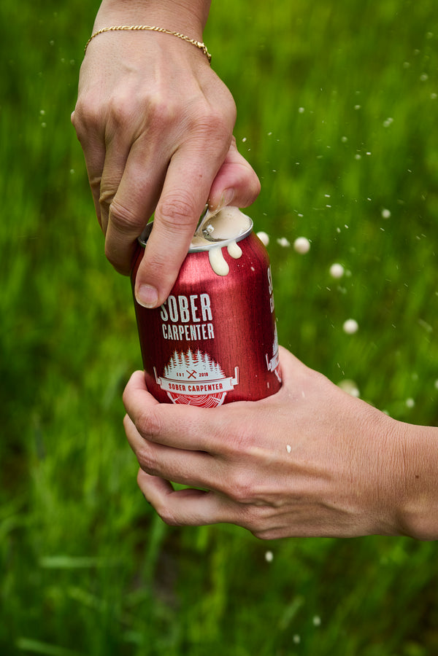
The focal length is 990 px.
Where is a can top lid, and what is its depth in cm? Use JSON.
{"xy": [214, 229], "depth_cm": 46.4}
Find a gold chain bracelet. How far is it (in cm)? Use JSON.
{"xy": [152, 29], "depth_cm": 46.4}
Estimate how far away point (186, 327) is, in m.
0.440
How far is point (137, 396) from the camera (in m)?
0.469
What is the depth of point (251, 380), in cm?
45.5
